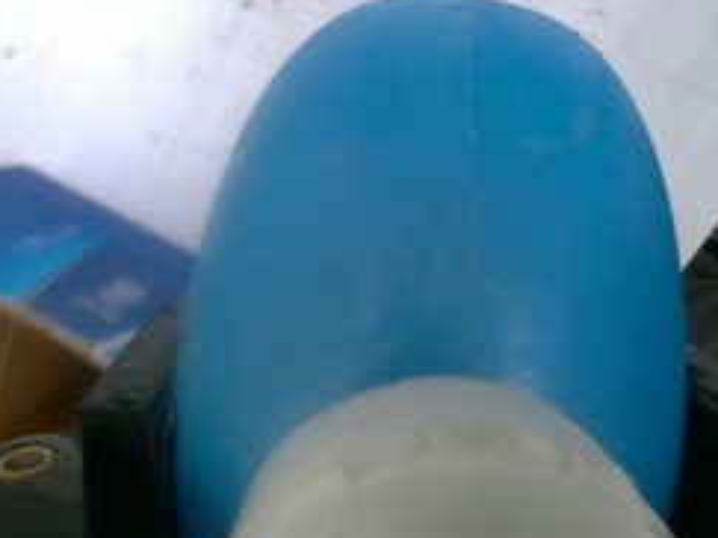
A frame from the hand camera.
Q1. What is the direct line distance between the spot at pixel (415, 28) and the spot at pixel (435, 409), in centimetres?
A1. 5.2 centimeters

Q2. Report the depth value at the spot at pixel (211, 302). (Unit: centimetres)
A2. 7.5 centimeters

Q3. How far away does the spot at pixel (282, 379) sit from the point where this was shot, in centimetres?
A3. 6.7 centimeters

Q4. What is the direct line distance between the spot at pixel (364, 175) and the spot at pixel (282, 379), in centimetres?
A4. 2.5 centimeters

